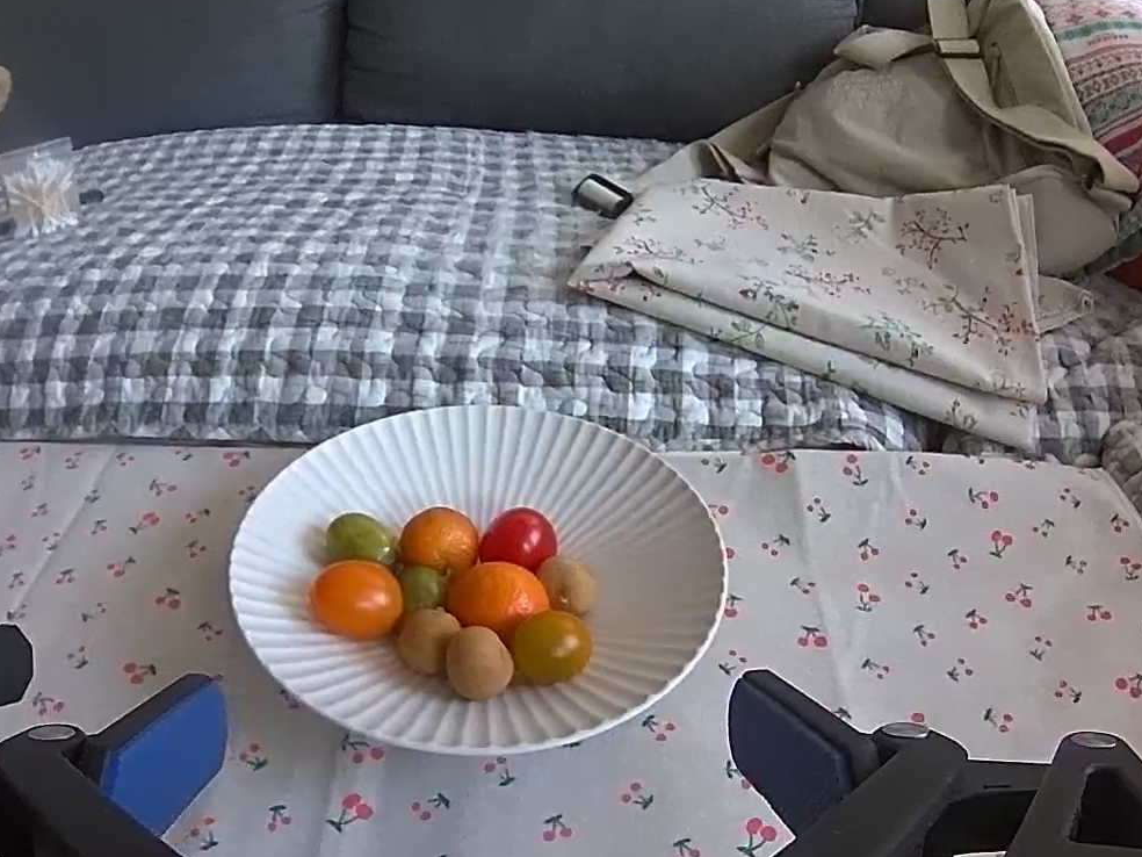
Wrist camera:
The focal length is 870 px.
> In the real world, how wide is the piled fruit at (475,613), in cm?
approximately 12.1 cm
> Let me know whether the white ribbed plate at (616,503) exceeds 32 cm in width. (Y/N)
N
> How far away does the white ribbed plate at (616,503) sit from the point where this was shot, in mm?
approximately 416 mm
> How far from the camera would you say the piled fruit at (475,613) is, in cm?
approximately 34.9 cm
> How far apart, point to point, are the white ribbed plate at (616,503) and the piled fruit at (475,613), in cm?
approximately 10.4 cm
